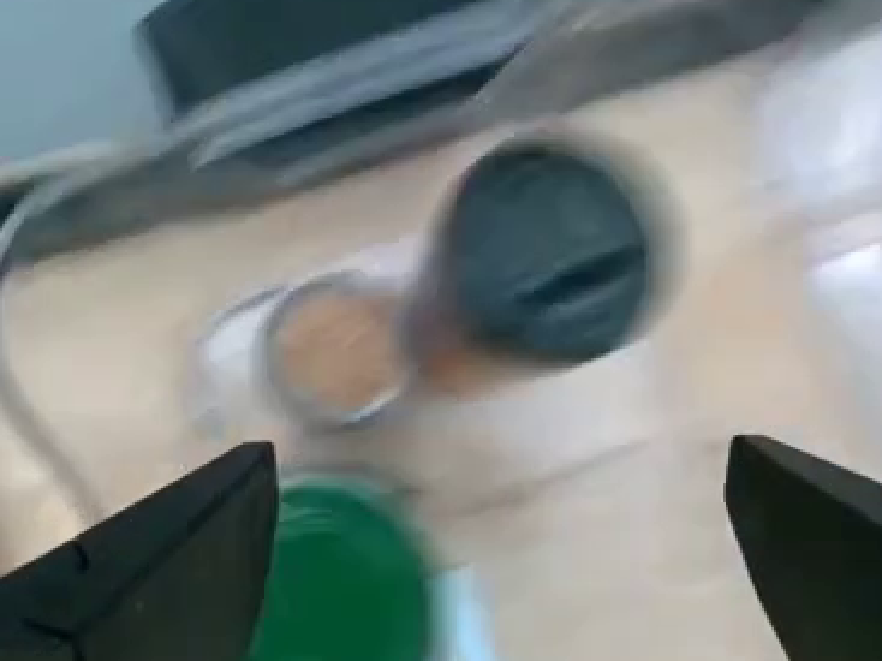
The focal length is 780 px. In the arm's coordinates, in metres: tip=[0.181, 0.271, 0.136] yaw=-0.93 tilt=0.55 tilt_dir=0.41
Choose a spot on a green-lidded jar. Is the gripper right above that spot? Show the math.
Green-lidded jar: pixel (335, 606)
Going straight down, the gripper lands at: (401, 467)
Gap right in the image ≈ -0.022 m
Gap up in the image ≈ -0.022 m
Image right, in the arm's axes = (cos(yaw), sin(yaw)) = (cos(-0.93), sin(-0.93)) = (0.598, -0.802)
Image up, in the arm's axes = (-sin(yaw), cos(yaw)) = (0.802, 0.598)
Move = gap right · image right + gap up · image up = -0.022 · (0.598, -0.802) + (-0.022) · (0.802, 0.598) = (-0.031, 0.004) m
New position = tip + move = (0.181, 0.271) + (-0.031, 0.004) = (0.150, 0.275) m
Distance to move = √((-0.031)² + 0.004²) = 0.031 m
Lined up (within 0.02 m)? 0.031 ≥ 0.02, so no
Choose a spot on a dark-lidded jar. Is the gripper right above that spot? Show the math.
Dark-lidded jar: pixel (544, 248)
Going straight down, the gripper lands at: (401, 467)
Gap right in the image ≈ 0.014 m
Gap up in the image ≈ 0.037 m
Image right, in the arm's axes = (cos(yaw), sin(yaw)) = (cos(-0.93), sin(-0.93)) = (0.598, -0.802)
Image up, in the arm's axes = (-sin(yaw), cos(yaw)) = (0.802, 0.598)
Move = gap right · image right + gap up · image up = 0.014 · (0.598, -0.802) + 0.037 · (0.802, 0.598) = (0.038, 0.011) m
New position = tip + move = (0.181, 0.271) + (0.038, 0.011) = (0.219, 0.282) m
Distance to move = √(0.038² + 0.011²) = 0.040 m
Lined up (within 0.02 m)? 0.040 ≥ 0.02, so no
